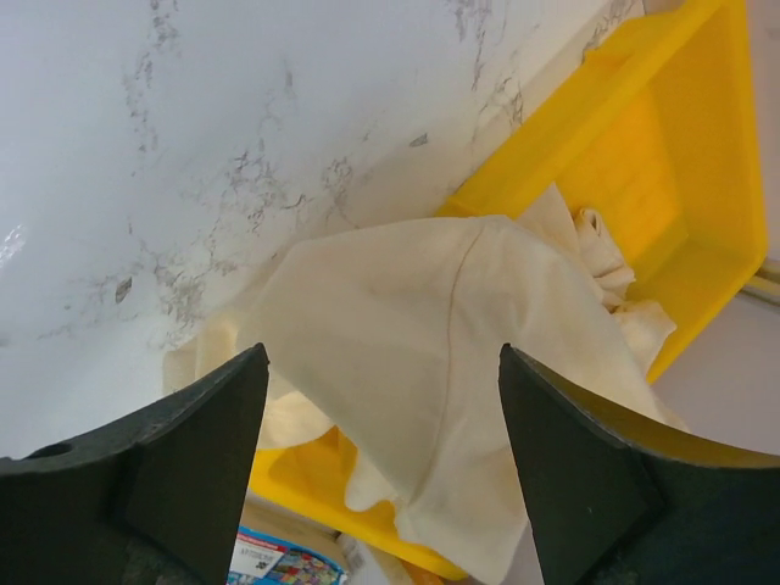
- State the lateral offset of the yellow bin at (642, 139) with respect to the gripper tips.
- 19.2 centimeters to the right
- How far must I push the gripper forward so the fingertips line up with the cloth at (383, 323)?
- 4.0 centimeters
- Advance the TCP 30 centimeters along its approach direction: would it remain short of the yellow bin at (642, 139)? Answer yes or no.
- No
